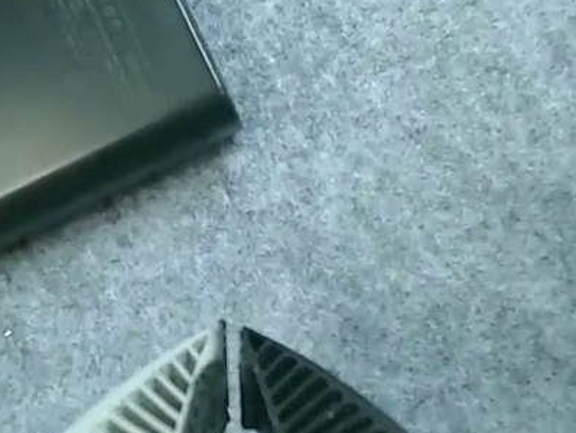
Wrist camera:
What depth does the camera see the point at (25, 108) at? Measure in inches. 5.7 inches.
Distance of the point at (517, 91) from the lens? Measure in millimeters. 166 millimeters.
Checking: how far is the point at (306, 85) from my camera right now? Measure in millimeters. 168 millimeters.
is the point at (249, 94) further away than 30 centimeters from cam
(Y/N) N.
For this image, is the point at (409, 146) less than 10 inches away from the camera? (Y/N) Y.
